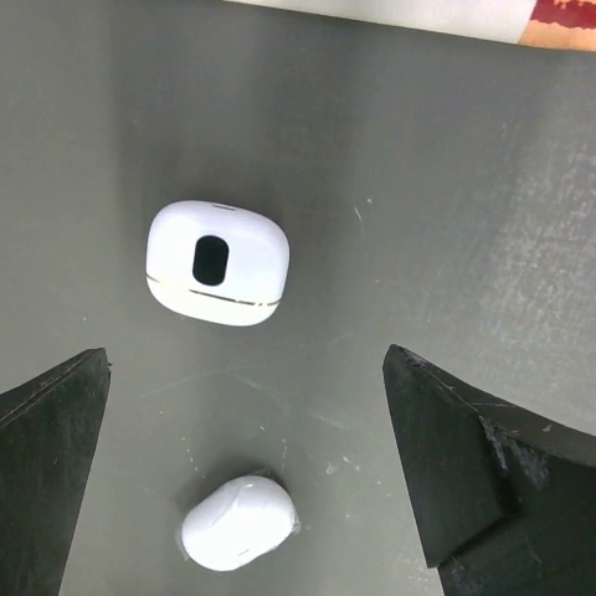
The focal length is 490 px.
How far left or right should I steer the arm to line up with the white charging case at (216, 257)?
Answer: left: 1.0 cm
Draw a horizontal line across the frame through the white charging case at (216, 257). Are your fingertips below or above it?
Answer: below
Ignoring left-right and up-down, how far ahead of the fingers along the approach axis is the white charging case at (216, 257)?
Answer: about 4.0 cm
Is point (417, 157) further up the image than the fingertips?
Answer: yes
